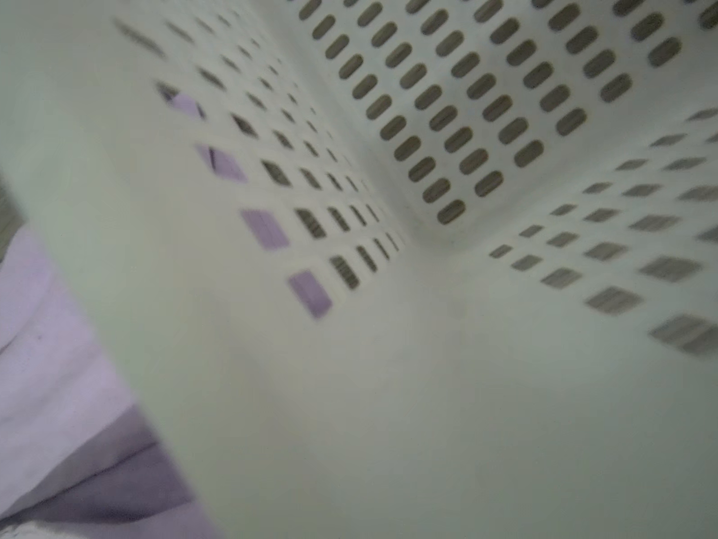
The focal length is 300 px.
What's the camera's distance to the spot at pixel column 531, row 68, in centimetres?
11.5 cm
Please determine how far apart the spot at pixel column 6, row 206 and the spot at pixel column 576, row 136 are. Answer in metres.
0.281 m
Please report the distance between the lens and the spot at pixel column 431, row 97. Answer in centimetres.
12.1 cm
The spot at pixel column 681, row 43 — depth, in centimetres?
10.7 cm
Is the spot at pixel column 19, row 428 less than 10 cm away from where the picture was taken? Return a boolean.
False
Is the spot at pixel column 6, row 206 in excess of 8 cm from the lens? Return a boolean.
True
